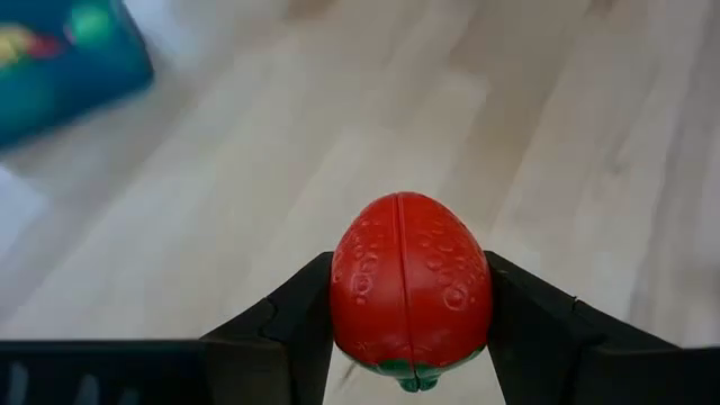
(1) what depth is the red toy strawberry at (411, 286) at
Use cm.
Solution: 7.6
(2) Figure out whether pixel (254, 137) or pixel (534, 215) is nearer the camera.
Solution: pixel (534, 215)
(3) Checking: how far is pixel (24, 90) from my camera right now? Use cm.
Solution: 30.5
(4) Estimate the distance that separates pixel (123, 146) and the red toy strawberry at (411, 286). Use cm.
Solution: 32.8
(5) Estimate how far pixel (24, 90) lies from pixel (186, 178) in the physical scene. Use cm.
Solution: 16.2
